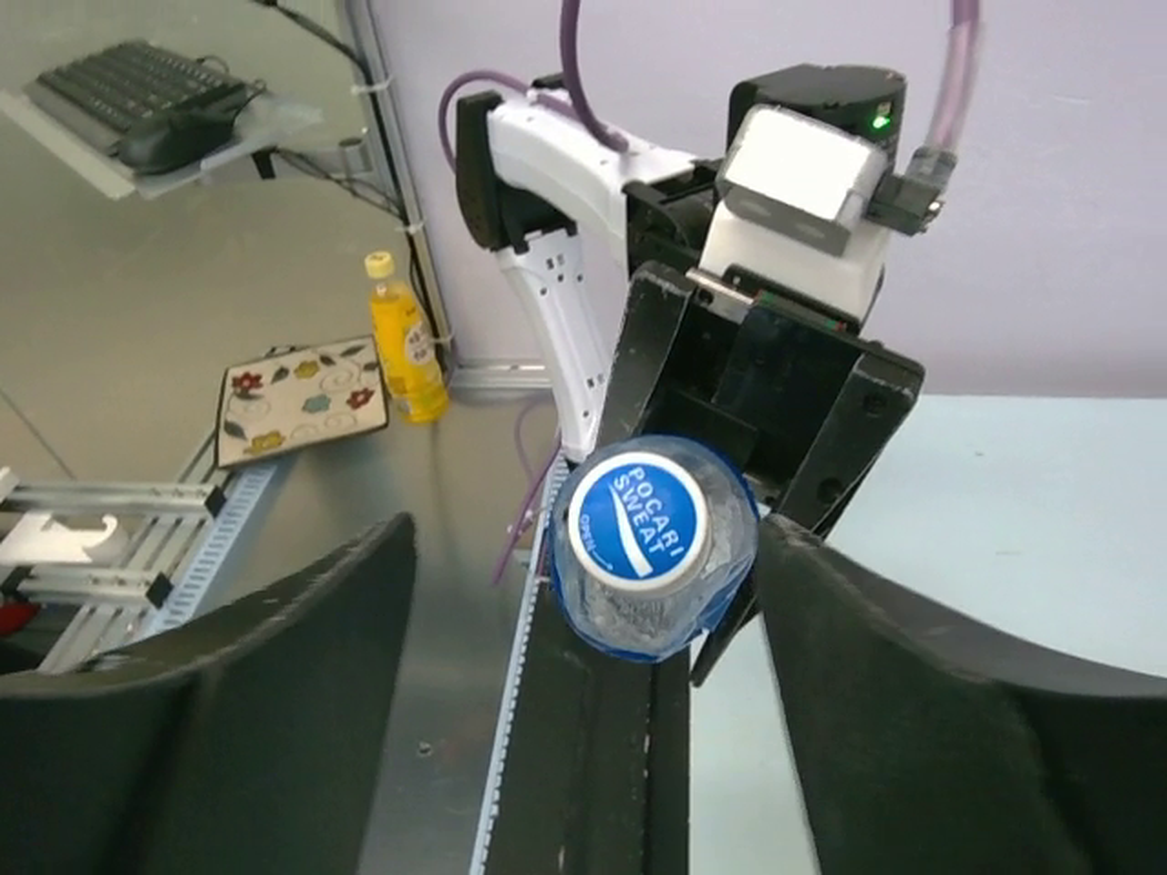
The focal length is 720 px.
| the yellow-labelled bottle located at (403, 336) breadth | 6.5 cm |
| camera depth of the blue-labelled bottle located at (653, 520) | 17.6 cm |
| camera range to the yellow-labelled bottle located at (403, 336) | 82.5 cm |
